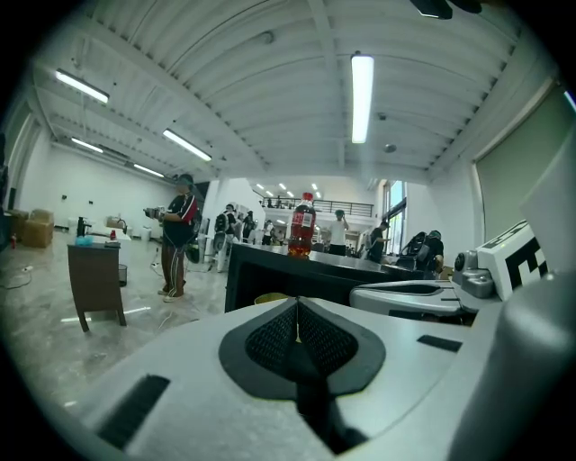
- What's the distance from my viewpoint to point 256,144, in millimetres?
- about 2459 millimetres
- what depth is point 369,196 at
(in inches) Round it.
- about 212 inches
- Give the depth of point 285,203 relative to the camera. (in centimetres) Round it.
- about 554 centimetres
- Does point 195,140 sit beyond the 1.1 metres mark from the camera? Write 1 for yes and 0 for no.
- 1
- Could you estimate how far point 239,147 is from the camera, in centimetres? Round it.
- about 239 centimetres
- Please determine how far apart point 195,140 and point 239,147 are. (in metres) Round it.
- about 1.08 metres
